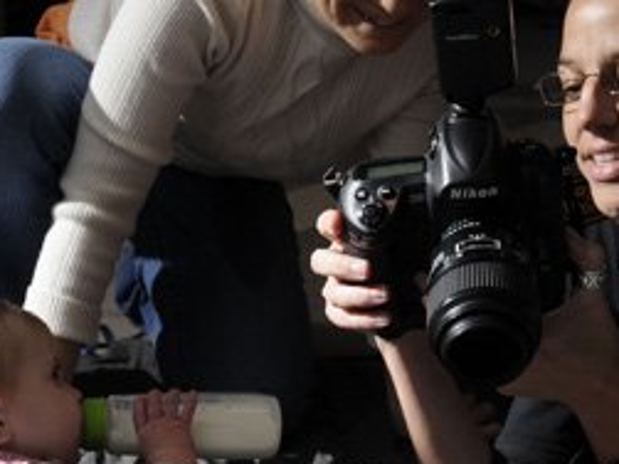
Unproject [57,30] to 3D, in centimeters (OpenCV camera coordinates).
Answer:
(-30, -24, 172)

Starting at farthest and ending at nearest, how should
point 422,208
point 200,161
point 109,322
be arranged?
point 109,322 > point 200,161 > point 422,208

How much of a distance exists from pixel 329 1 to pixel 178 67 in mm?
164

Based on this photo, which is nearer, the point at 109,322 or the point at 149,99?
the point at 149,99

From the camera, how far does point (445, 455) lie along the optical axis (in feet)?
3.60

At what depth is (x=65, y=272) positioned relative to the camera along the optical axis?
1.31 metres

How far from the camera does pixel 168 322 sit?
1644 millimetres

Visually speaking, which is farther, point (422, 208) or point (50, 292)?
point (50, 292)

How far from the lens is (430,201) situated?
2.89 ft

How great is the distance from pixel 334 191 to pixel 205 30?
0.43 metres

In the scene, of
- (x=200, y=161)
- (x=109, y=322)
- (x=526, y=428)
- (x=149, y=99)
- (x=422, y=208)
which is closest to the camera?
(x=422, y=208)

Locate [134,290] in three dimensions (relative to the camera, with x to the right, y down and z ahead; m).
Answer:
(-0.21, 0.07, 1.73)

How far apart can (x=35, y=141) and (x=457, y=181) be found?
2.64ft

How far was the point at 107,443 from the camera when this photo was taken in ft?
3.85

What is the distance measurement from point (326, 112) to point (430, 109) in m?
0.11

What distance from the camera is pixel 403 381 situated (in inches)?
41.6

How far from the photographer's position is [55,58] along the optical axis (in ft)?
5.20

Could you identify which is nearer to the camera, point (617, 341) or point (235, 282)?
point (617, 341)

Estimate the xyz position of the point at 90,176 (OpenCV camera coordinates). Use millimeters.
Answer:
(-203, -52, 1339)

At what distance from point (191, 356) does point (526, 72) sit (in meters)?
3.07

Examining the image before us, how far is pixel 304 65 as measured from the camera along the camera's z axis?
1.42 meters

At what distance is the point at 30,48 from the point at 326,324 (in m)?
0.56

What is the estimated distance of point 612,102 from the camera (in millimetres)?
980
